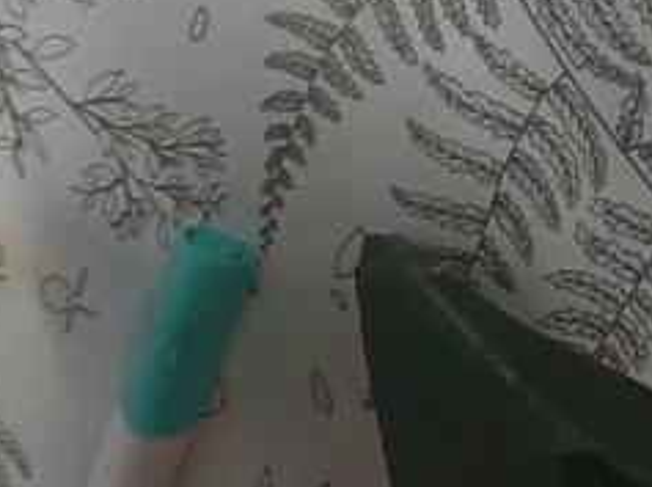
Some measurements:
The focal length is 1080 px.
For a two-finger grasp, how wide is the teal cap at (x=207, y=279) (m)? Answer: 0.012
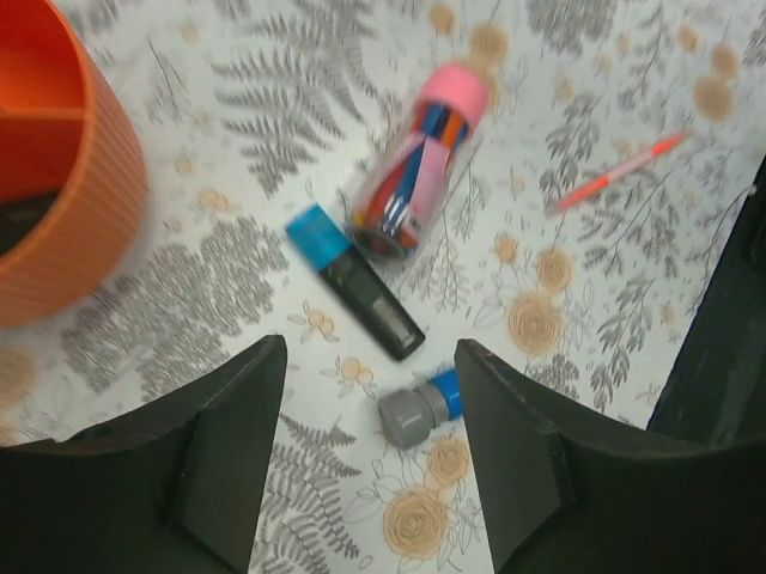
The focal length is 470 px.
For a two-finger grasp, how wide is the blue-capped marker at (x=320, y=242) (m)? Answer: 0.026
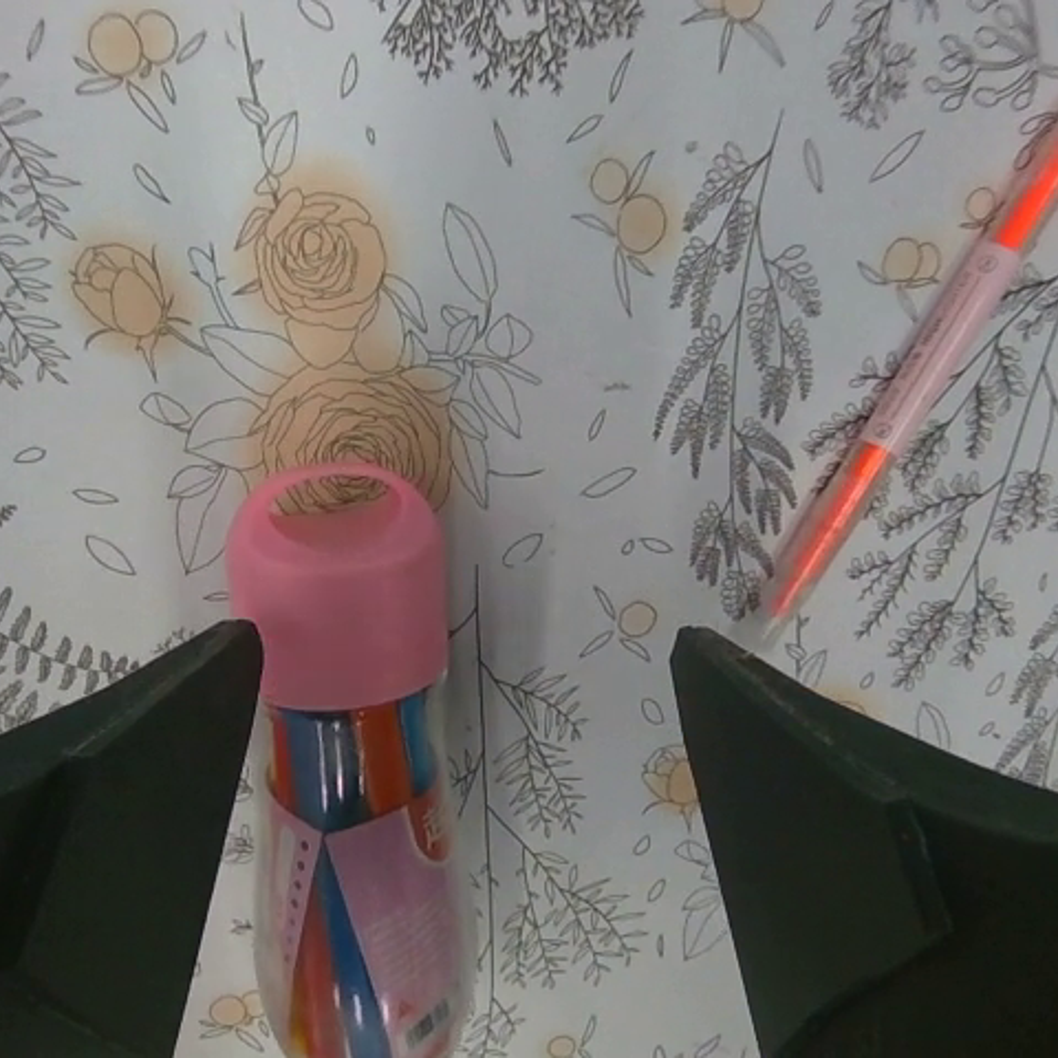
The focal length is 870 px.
For a two-finger grasp, how wide is the cap at (x=340, y=589) (m)? Answer: 0.040
